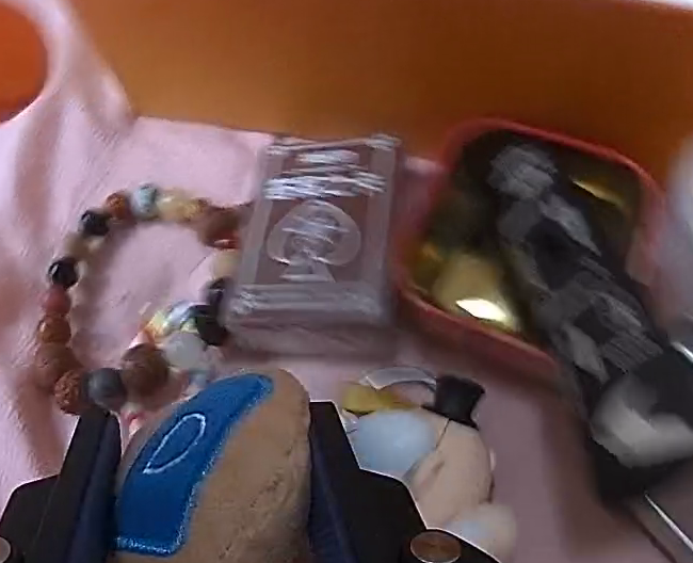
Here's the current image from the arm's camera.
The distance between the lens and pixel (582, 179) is 0.14 m.
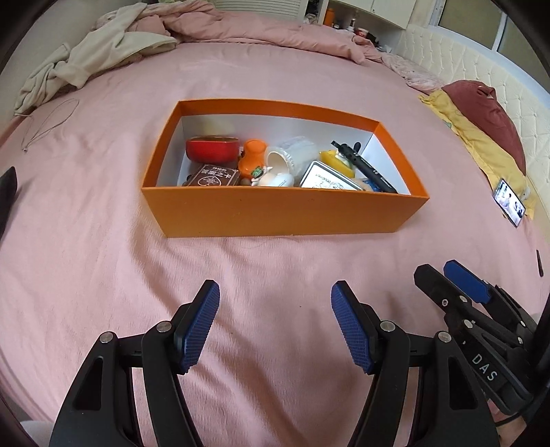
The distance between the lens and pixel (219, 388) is 0.12 m.
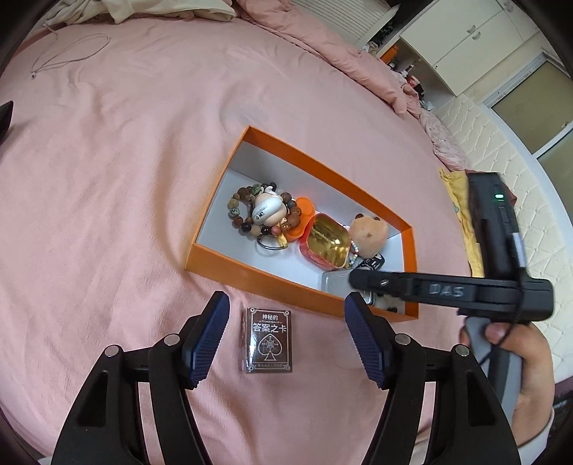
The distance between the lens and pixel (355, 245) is 0.24 m.
